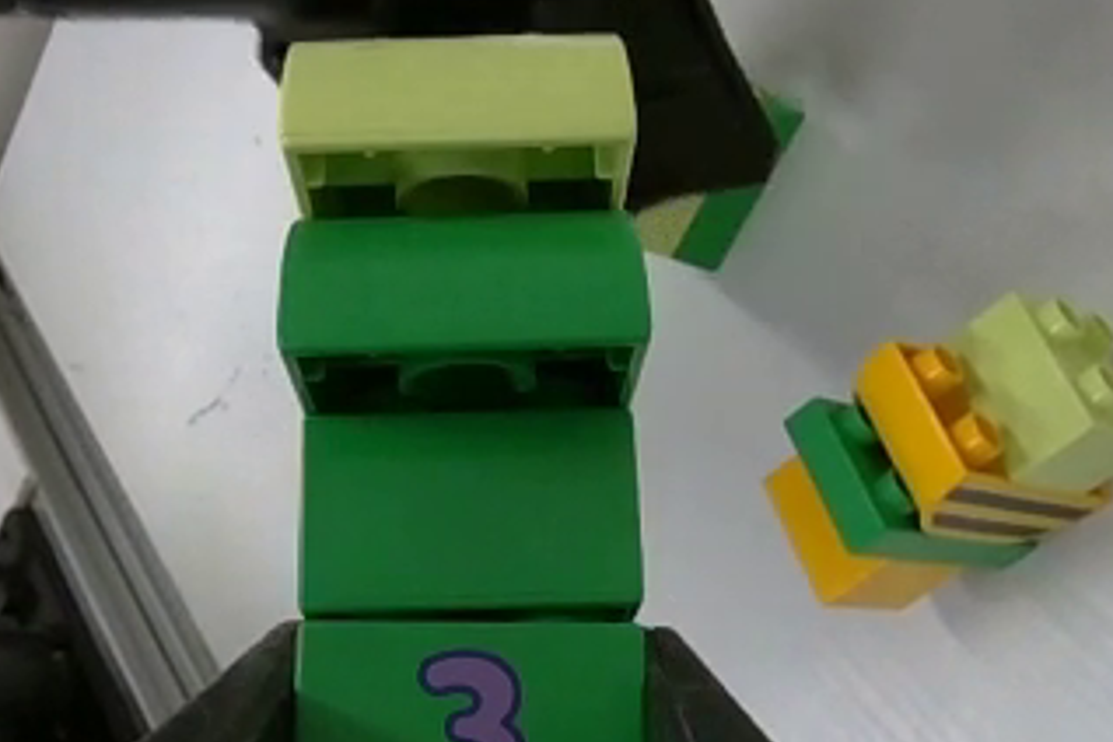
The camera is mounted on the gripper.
Along its longest axis, the dark green brick near (x=474, y=313) measures 3.2 centimeters.
The width across the dark green brick near (x=474, y=313) works out to 1.8 centimeters.
